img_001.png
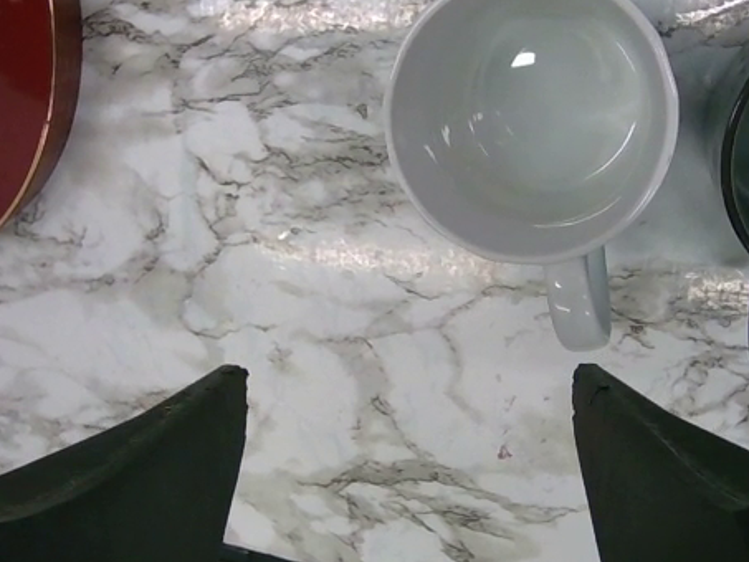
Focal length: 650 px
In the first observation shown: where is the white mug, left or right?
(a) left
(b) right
(b) right
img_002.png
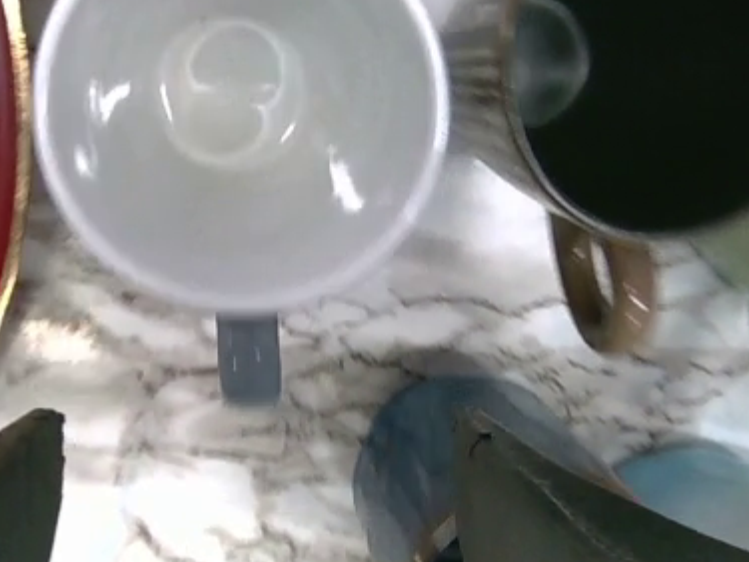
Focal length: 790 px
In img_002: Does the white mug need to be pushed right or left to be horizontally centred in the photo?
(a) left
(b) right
(b) right
